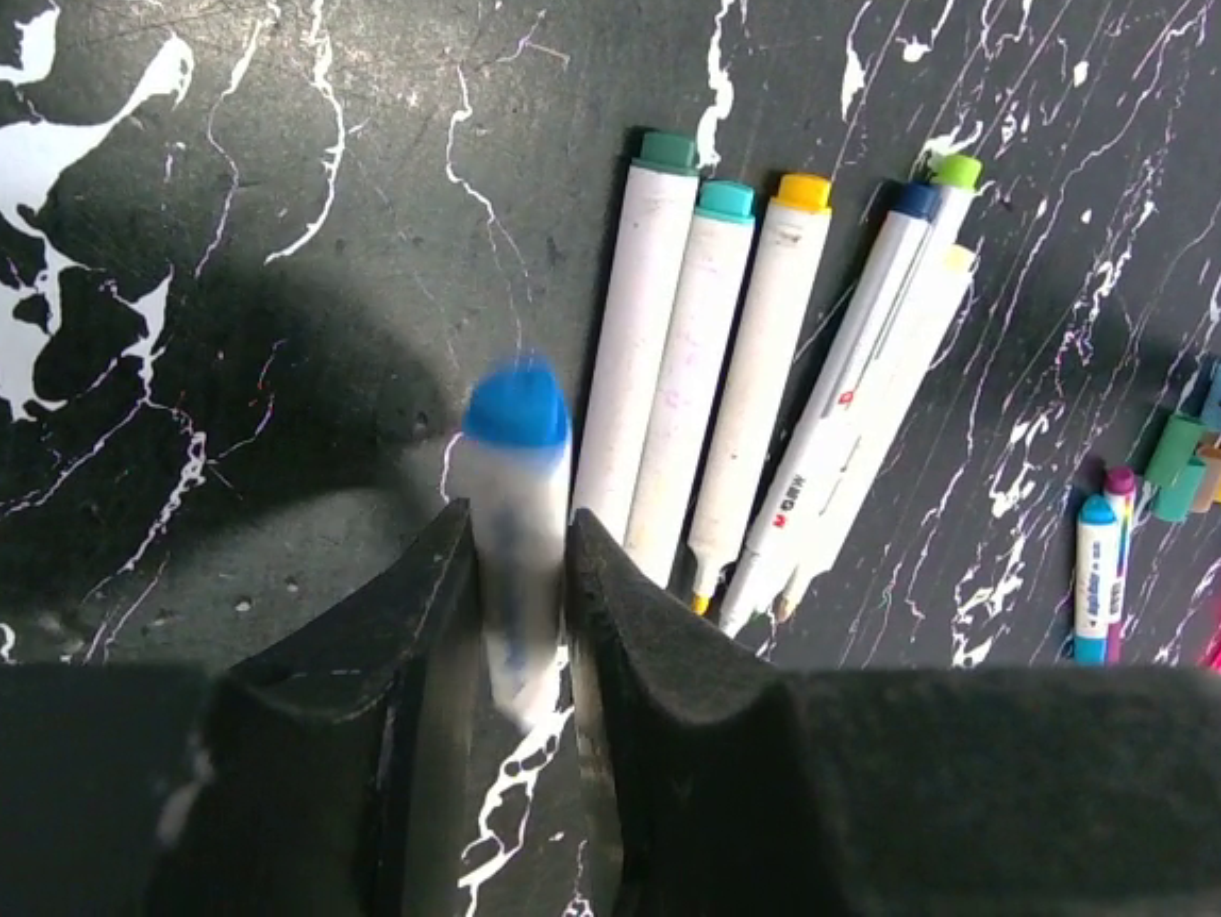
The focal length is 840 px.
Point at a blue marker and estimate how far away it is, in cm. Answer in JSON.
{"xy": [1096, 528], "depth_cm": 33.2}
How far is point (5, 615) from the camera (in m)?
0.13
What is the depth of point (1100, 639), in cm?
38.2
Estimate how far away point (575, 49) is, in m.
0.14
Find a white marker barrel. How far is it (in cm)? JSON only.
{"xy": [662, 177], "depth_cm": 15.3}
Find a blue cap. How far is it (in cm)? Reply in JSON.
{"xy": [917, 198], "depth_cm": 19.7}
